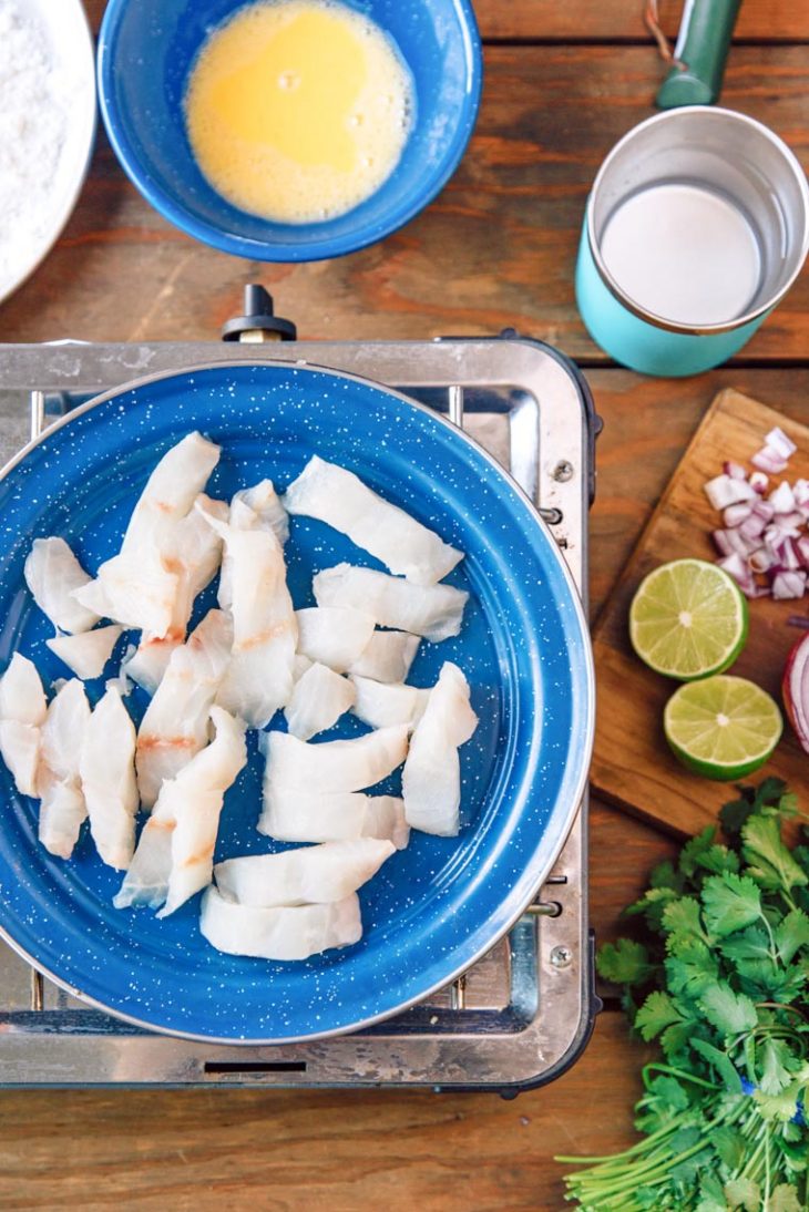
The physical length of the sliced fish fillet at [183, 705] comes to roughly 89 millimeters.
The physical length of the raw white fish piece at [257, 627] comes to roughly 86 millimeters.
Edge to edge, the stove control knob at [258, 319] spans 30 millimeters.
In reality, the halved lime at [688, 619] is 56 millimeters wide.
The real width of the raw white fish piece at [257, 627] is roughly 28 millimeters.
Seen from the camera, the raw white fish piece at [257, 627] lies at a depth of 780 millimeters.
